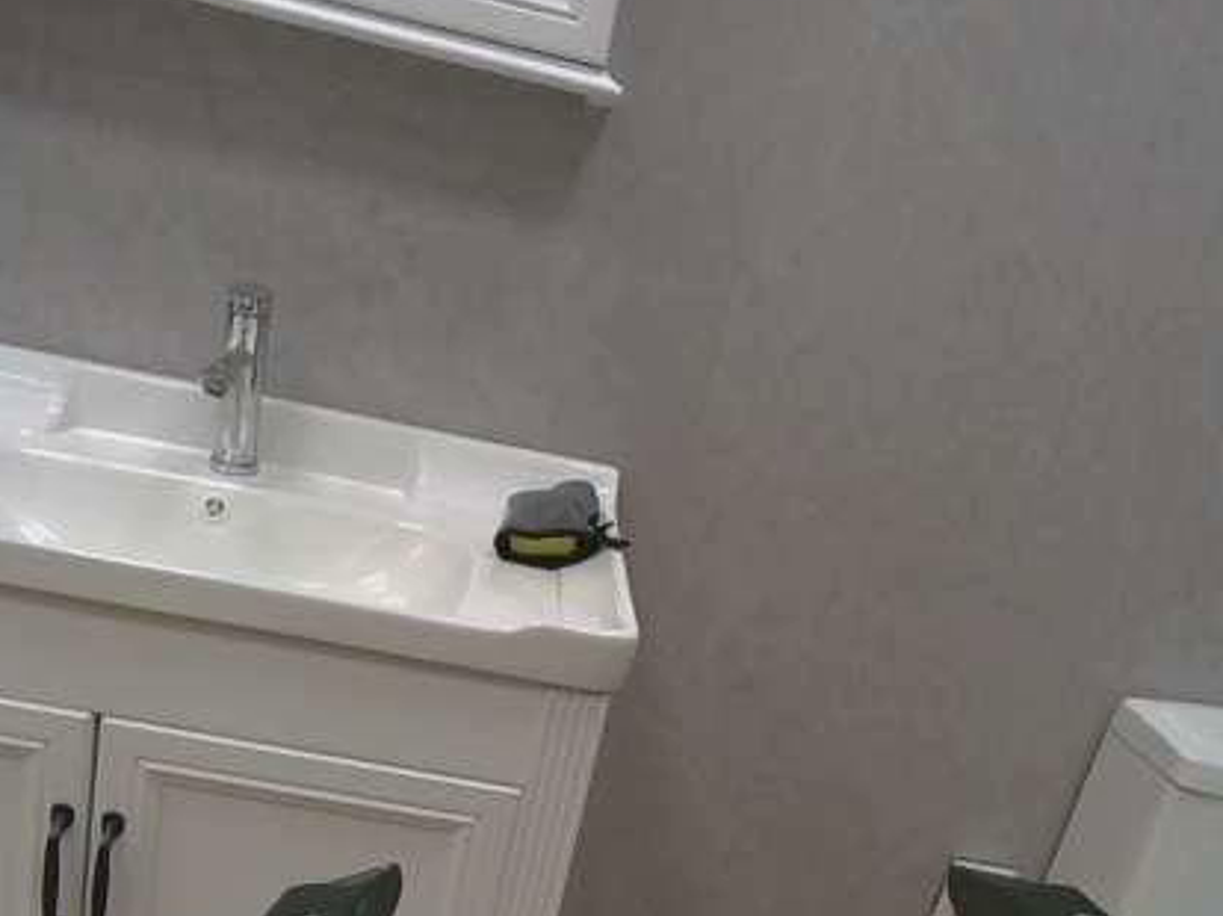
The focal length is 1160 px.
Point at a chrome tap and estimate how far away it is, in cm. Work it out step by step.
Location: (237, 376)
Edges: (229, 474), (239, 285)
Apparent span = sqrt((239 - 229)**2 + (474 - 285)**2) = 189 px
Physical span ~ 19.2 cm
Distance from the camera = focal length * physical span / apparent span = 1160 * 19.2 / 189 = 117.8 cm
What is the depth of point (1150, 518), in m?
1.341
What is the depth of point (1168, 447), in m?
1.313
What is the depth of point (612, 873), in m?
1.469
